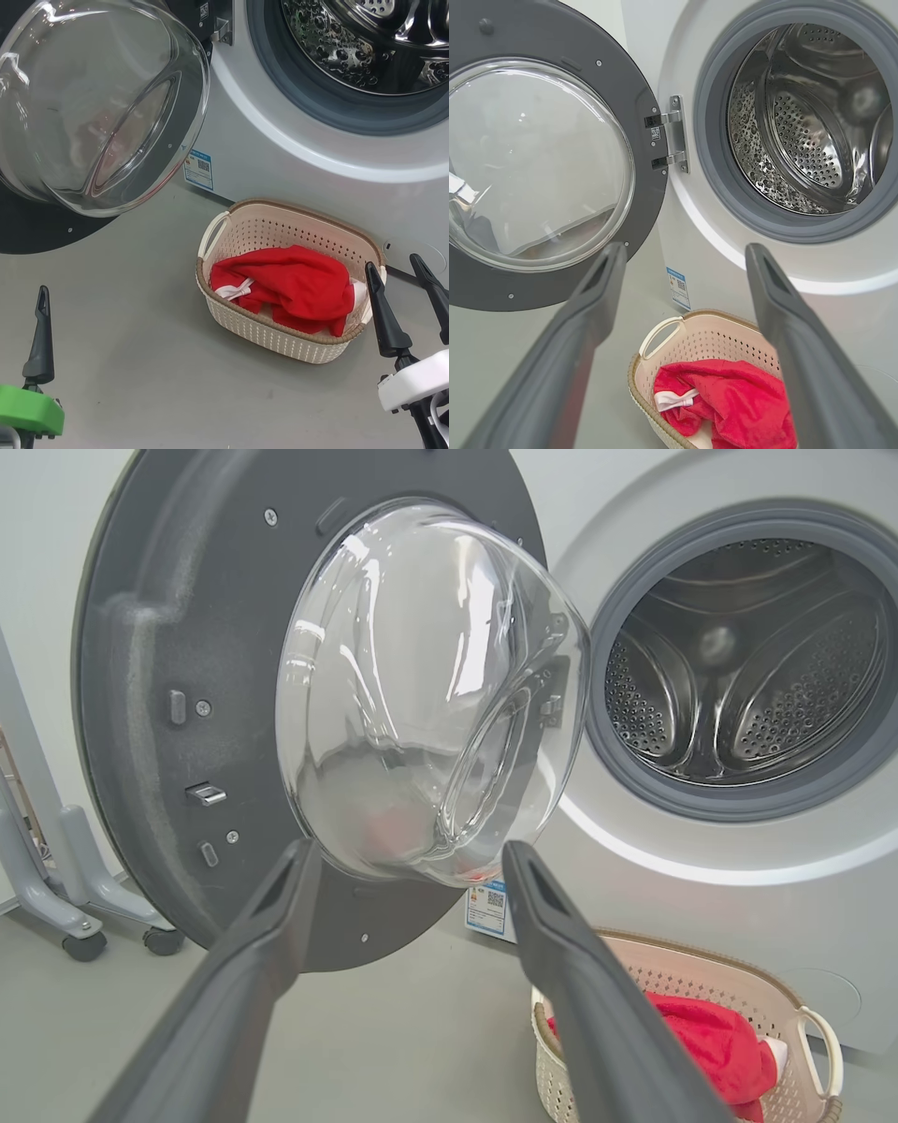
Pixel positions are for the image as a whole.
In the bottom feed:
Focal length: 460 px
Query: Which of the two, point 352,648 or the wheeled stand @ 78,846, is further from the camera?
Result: wheeled stand @ 78,846
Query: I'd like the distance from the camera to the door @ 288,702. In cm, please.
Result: 25.5
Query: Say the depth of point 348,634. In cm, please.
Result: 25.8
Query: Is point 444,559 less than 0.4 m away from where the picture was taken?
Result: yes
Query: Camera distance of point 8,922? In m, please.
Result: 0.749
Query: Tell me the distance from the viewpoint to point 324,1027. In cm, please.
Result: 60.5
